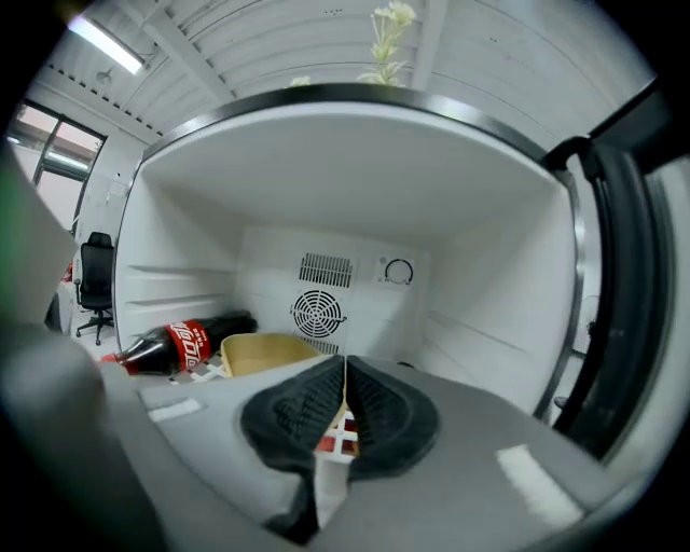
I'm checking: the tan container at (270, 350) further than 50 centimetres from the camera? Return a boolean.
False
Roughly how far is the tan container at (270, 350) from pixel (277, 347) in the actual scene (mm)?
Roughly 13 millimetres
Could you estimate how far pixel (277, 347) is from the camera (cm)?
Roughly 23.8 centimetres
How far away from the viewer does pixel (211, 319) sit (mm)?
Roughly 210 millimetres
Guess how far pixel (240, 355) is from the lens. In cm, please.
Roughly 19.5 centimetres
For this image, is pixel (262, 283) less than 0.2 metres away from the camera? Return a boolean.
False
